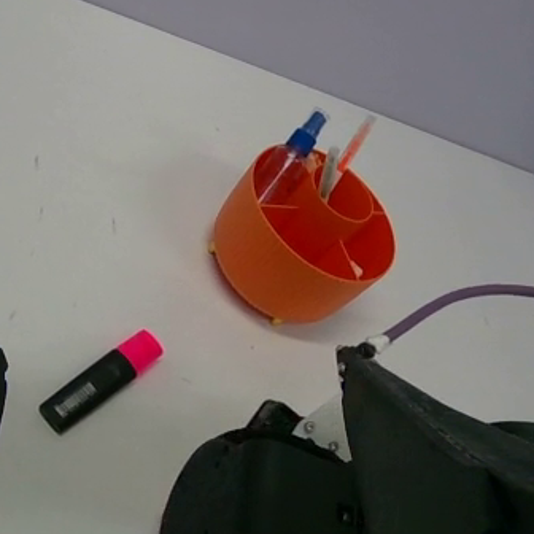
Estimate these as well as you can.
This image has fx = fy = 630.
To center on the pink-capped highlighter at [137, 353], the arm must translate left.
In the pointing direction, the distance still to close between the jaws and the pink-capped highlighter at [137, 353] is 18.3 centimeters.
